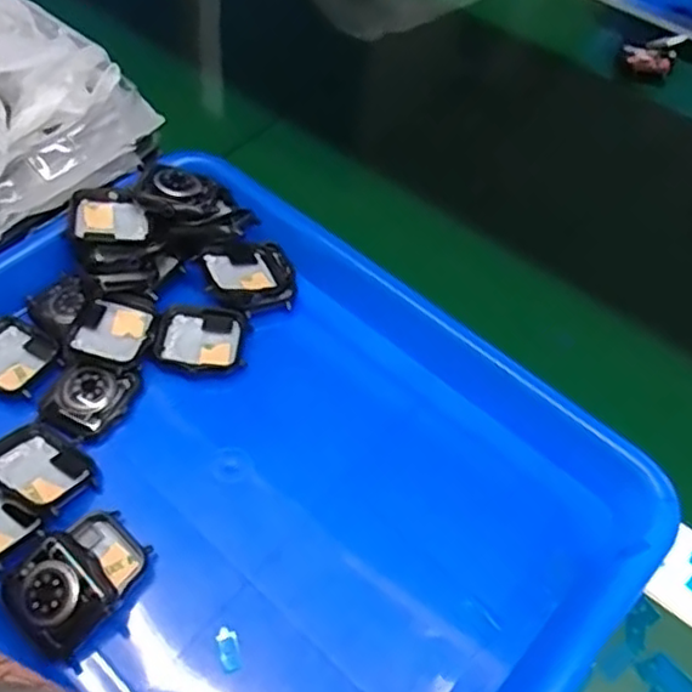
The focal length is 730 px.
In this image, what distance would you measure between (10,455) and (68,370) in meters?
0.049

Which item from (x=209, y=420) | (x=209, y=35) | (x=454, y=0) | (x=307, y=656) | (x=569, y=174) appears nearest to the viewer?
(x=307, y=656)

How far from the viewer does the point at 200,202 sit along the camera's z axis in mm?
393

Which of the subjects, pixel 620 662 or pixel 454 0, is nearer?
pixel 620 662

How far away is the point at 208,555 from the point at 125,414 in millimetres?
81

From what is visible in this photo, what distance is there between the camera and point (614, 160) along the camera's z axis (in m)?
1.498

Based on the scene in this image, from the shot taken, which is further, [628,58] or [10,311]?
[628,58]

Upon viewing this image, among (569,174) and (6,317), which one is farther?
(569,174)

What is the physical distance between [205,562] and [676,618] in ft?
0.669

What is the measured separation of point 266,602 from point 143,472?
3.32 inches

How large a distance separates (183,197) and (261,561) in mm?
194

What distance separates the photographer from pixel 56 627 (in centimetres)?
28.7

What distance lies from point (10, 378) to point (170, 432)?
8.6 cm

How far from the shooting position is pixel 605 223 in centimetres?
151.8

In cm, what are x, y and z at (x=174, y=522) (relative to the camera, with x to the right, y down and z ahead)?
(-7.6, 7.9, 32.5)

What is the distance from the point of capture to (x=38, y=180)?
1.232 feet

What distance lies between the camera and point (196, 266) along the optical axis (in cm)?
39.3

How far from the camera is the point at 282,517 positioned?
12.99 inches

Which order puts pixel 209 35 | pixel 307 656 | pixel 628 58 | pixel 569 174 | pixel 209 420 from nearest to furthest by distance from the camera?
pixel 307 656
pixel 209 420
pixel 628 58
pixel 209 35
pixel 569 174

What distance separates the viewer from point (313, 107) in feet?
5.224

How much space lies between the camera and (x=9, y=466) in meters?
0.327

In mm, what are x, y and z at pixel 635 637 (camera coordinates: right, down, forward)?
(123, 124, 311)

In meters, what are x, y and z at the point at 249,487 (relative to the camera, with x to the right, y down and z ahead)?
(-0.045, 0.066, 0.339)
